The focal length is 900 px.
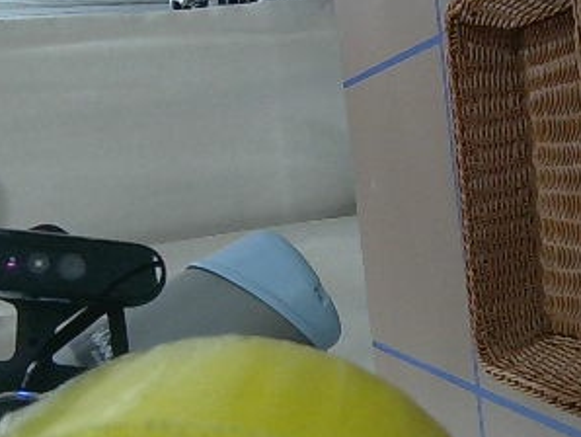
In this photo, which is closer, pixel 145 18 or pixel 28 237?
pixel 28 237

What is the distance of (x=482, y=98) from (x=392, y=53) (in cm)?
36.8

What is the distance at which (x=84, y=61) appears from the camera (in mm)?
1852

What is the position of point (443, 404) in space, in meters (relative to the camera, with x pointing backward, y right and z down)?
(-1.120, 0.192, 0.235)

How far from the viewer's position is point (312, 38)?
1958 millimetres

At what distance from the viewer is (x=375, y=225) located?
1.311m

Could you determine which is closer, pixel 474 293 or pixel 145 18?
pixel 474 293

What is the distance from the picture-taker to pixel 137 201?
185.8 cm

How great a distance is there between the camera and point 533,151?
79.6cm

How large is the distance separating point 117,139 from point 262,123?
295 mm

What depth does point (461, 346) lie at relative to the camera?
103.9cm

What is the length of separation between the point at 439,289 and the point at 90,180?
960mm

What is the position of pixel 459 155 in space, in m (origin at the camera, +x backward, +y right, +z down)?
(-0.810, 0.154, -0.058)

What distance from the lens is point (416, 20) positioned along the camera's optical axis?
1.058 metres

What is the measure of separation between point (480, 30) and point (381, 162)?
460 mm

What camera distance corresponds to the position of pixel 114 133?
6.091ft

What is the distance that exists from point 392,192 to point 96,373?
42.90 inches

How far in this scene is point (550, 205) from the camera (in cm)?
77.6

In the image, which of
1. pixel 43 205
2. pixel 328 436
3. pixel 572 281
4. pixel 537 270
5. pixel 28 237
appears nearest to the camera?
pixel 328 436

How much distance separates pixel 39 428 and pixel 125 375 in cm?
1.6

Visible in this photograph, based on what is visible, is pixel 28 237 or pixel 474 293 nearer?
pixel 28 237

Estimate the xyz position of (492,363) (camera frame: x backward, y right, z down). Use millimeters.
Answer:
(-798, 182, 131)

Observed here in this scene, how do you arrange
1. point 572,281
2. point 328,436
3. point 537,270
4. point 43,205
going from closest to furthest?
point 328,436 → point 572,281 → point 537,270 → point 43,205
